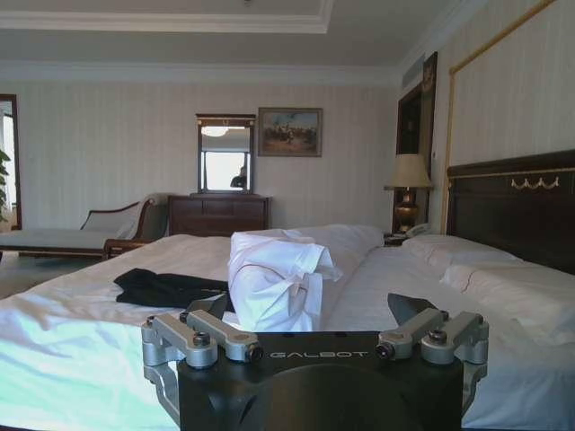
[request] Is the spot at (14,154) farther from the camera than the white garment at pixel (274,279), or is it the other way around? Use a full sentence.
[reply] From the camera's viewpoint, the farther of the spot at (14,154) and the white garment at pixel (274,279) is the spot at (14,154).
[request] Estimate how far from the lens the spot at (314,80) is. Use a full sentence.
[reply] The distance from the camera to the spot at (314,80) comes out to 14.1 ft.
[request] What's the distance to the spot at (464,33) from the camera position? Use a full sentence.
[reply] Seen from the camera, the spot at (464,33) lies at a depth of 8.7 ft.
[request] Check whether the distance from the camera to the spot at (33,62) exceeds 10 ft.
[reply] Yes
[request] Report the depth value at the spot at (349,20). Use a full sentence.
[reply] The distance from the camera to the spot at (349,20) comes out to 10.2 ft.
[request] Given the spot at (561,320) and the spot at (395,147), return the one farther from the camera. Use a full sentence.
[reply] Of the pair the spot at (561,320) and the spot at (395,147), the one farther out is the spot at (395,147).
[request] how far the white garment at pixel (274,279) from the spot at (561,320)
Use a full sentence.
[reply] The segment joining the white garment at pixel (274,279) and the spot at (561,320) has a length of 2.7 ft.
